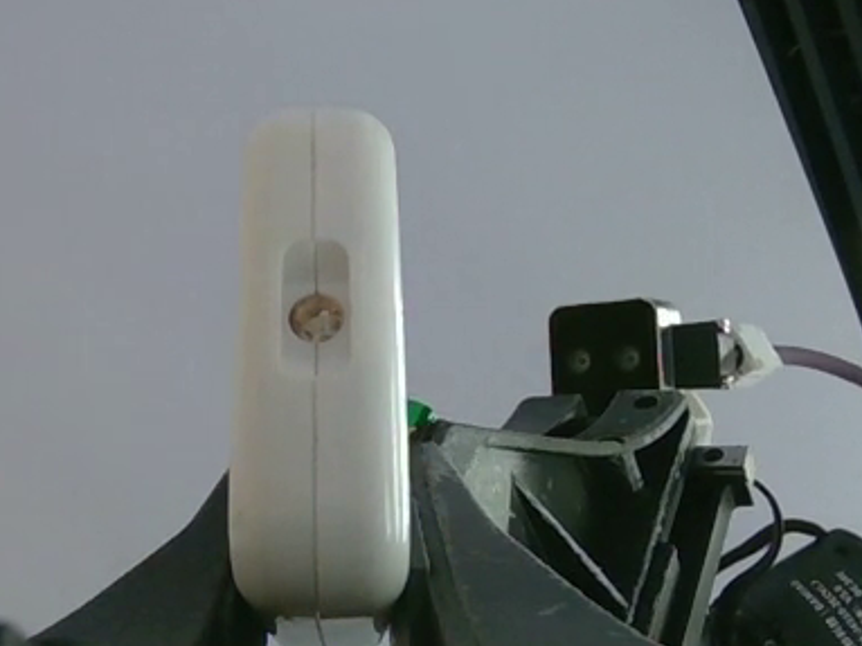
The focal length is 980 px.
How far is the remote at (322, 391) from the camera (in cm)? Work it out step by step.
True span ≈ 1.6 cm
Edges: (235, 391), (403, 391)
Apparent span = 403 - 235 = 168 px
Distance = focal length * true span / apparent span = 980 * 1.6 / 168 = 9.3 cm
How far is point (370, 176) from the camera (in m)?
0.099
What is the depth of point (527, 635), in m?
0.084
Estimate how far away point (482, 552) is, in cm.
10.7
